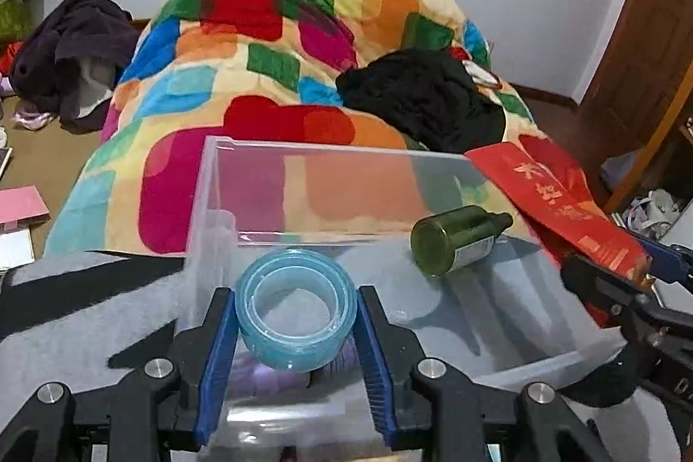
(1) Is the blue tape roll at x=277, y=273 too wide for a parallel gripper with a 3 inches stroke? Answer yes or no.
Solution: no
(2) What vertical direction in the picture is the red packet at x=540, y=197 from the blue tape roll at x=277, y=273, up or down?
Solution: up
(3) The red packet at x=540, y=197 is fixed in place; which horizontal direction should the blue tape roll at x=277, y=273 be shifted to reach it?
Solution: right
